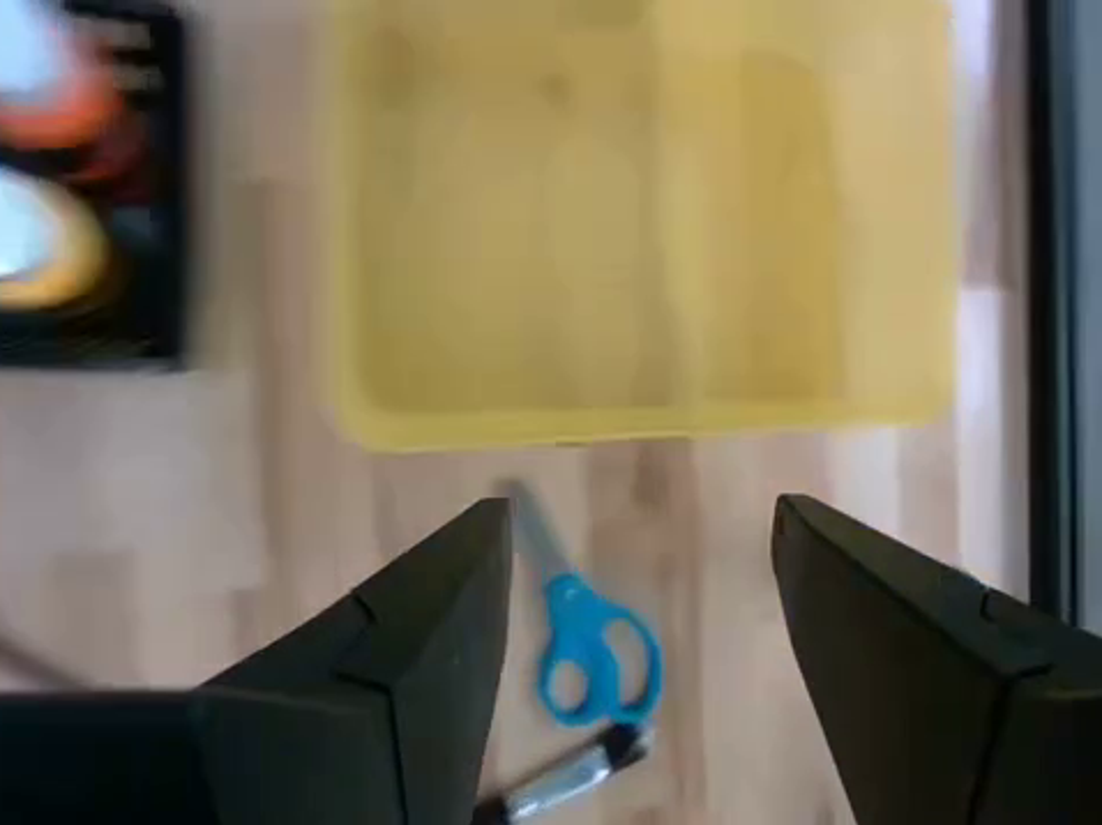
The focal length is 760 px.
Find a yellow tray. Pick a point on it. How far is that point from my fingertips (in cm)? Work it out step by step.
Where the fingertips would meet: pixel (662, 538), depth ≈ 10.9 cm
Yellow tray: pixel (646, 233), depth ≈ 34.1 cm
Ahead = object depth - fingertip depth = 34.1 - 10.9 = 23.2 cm
Right of the fingertips ≈ 1.5 cm
Down from the fingertips ≈ -9.8 cm
Straight-line distance = √(ahead² + right² + down²) = √(23.2² + 1.5² + (-9.8)²) = 25.2 cm
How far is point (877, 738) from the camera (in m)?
0.079
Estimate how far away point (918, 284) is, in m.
0.334
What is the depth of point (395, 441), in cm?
30.0
